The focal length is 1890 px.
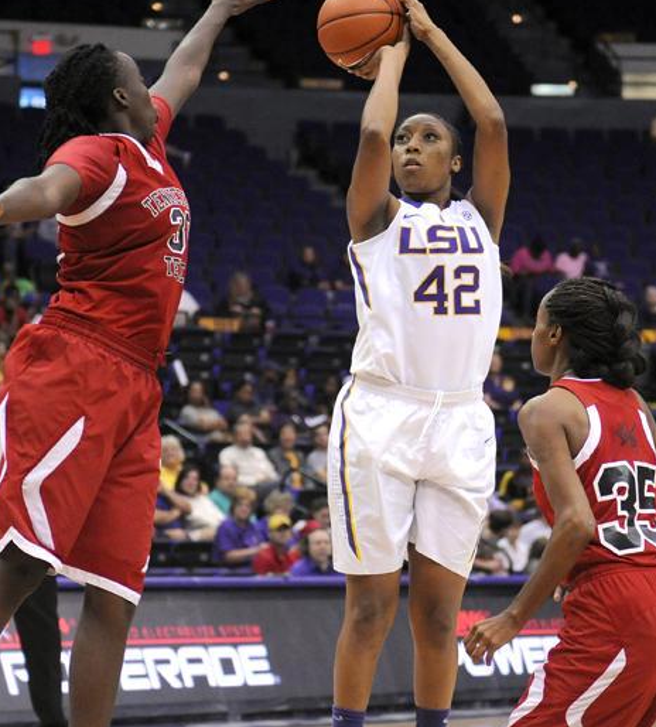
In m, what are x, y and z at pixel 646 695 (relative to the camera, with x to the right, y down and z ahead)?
(0.83, 0.86, 4.88)

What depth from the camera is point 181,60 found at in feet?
19.0

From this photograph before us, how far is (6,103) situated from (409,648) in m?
13.9

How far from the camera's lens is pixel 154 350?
203 inches

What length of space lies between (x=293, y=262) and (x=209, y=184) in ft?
6.31

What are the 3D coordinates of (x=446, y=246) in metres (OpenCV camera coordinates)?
(0.36, -0.35, 5.73)

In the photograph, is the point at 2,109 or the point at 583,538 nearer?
the point at 583,538

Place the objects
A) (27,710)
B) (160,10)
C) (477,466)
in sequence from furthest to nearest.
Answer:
(160,10)
(27,710)
(477,466)

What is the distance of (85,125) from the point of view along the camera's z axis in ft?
17.1

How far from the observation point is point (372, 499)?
18.6 ft

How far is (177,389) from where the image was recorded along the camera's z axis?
1755cm

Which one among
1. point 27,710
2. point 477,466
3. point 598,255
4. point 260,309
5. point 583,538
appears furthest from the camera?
point 598,255

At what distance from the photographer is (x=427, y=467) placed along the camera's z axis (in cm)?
568

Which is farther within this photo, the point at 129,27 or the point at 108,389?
the point at 129,27

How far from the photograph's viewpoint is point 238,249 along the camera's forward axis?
2141cm

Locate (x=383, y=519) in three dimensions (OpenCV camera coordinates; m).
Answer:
(0.17, 0.47, 5.66)

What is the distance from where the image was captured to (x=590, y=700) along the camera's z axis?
4779mm

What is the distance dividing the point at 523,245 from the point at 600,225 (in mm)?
1834

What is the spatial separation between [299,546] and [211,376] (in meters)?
4.62

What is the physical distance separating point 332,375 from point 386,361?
1239cm

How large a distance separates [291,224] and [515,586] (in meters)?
10.6

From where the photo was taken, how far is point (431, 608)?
18.8 feet

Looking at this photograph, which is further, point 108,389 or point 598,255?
point 598,255
